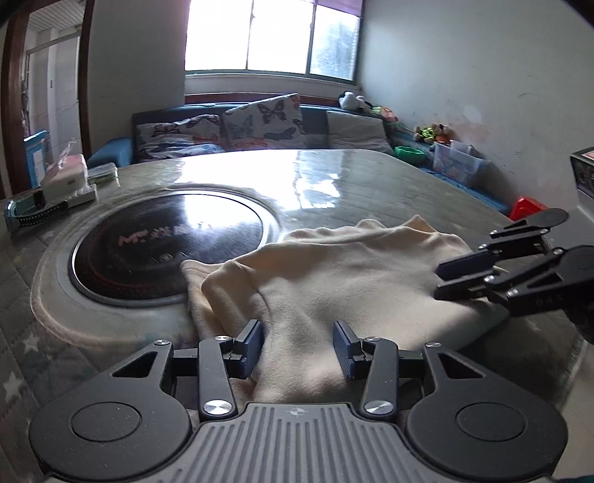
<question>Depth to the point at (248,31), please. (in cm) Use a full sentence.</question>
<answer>The distance from the camera to the point at (248,31) is 205.9 cm.</answer>
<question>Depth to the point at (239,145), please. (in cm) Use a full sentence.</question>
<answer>The distance from the camera to the point at (239,145) is 180.3 cm.</answer>
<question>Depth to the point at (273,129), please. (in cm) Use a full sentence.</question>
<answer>The distance from the camera to the point at (273,129) is 186.4 cm.</answer>
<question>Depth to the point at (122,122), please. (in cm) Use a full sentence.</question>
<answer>The distance from the camera to the point at (122,122) is 151.9 cm.</answer>
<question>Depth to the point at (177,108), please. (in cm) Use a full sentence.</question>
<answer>The distance from the camera to the point at (177,108) is 159.9 cm.</answer>
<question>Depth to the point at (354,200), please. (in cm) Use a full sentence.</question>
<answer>The distance from the camera to the point at (354,200) is 38.8 cm.</answer>
